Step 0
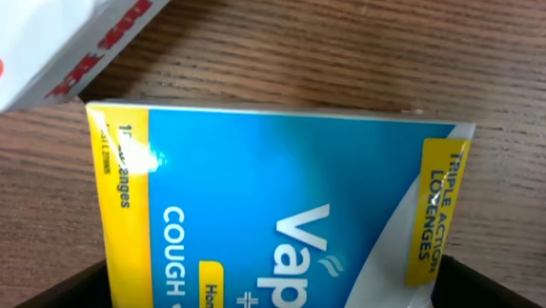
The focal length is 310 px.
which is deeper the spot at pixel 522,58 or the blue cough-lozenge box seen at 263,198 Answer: spot at pixel 522,58
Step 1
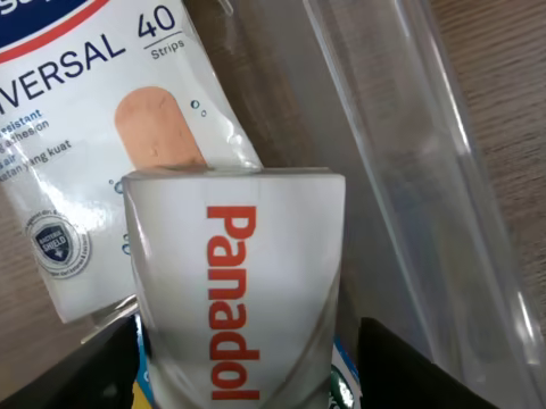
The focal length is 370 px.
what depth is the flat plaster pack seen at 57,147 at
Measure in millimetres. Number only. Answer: 100
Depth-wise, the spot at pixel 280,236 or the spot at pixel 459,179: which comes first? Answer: spot at pixel 280,236
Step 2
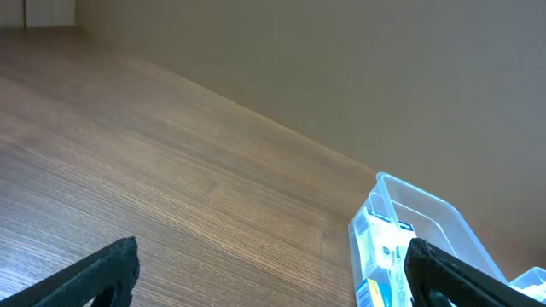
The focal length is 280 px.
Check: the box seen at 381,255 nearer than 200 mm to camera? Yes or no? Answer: No.
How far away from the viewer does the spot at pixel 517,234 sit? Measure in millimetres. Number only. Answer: 643
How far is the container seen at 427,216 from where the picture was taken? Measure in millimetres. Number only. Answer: 396
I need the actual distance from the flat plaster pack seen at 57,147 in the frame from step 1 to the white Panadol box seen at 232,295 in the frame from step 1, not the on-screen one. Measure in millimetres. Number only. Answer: 66
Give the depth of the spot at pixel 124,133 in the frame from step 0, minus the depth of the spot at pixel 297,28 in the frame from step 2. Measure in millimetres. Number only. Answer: -464
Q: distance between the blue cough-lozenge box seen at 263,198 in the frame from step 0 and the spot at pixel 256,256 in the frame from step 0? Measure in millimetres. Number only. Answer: 13
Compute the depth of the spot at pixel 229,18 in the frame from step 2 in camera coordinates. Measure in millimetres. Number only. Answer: 540
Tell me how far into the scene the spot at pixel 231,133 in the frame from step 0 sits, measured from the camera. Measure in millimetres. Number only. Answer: 62
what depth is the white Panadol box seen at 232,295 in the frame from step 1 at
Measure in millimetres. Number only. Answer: 80
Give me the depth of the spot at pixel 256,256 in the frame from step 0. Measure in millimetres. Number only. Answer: 67
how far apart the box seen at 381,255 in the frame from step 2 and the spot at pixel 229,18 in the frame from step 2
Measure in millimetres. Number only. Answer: 490
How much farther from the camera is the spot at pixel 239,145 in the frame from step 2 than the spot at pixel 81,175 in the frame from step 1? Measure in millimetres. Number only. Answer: 387
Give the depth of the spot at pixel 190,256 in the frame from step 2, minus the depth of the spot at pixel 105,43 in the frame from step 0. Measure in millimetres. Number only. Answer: 206
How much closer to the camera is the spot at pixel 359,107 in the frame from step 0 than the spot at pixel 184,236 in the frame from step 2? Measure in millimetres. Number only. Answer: 202
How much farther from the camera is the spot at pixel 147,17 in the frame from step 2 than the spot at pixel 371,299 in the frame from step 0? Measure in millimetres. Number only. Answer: 501
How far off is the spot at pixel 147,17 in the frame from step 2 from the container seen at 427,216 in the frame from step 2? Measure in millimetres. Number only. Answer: 636
